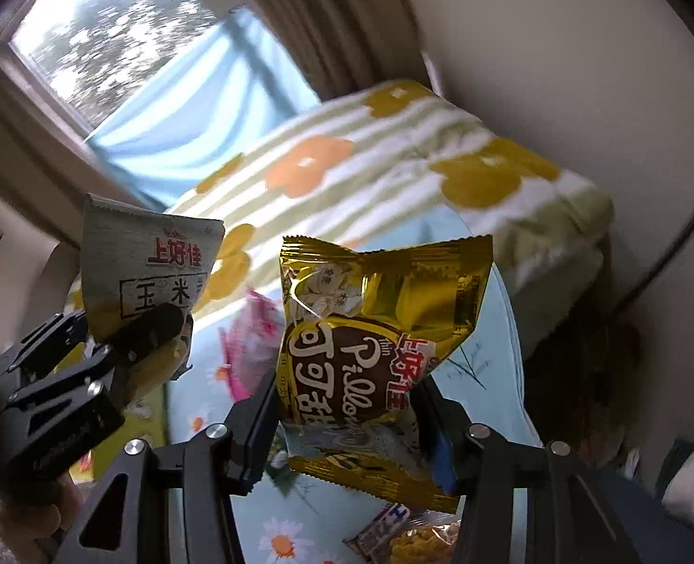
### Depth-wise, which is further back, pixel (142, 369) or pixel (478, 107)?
Pixel (478, 107)

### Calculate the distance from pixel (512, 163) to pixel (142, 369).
58.9 cm

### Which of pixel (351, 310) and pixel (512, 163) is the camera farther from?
Pixel (512, 163)

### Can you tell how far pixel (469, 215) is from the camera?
44.5 cm

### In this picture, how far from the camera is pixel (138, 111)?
95.7 cm

